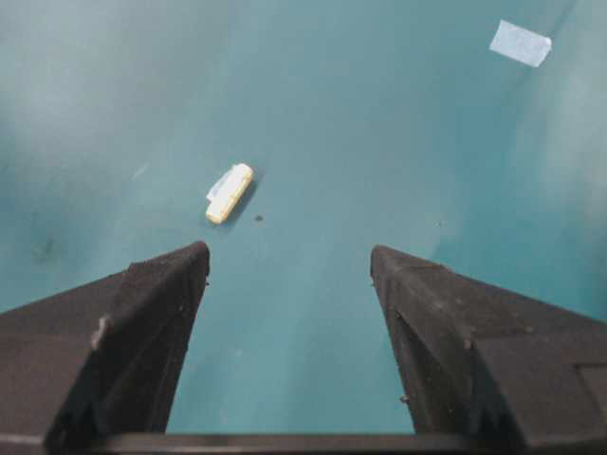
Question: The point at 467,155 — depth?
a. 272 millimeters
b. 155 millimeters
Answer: a

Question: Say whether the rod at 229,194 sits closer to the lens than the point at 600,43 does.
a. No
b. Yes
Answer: b

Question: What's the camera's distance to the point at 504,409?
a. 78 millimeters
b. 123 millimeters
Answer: a

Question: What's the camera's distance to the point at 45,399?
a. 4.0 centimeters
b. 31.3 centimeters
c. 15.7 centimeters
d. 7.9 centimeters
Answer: d

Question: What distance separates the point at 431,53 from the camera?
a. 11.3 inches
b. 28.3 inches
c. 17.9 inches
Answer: a

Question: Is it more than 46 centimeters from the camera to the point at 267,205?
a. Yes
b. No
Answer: b

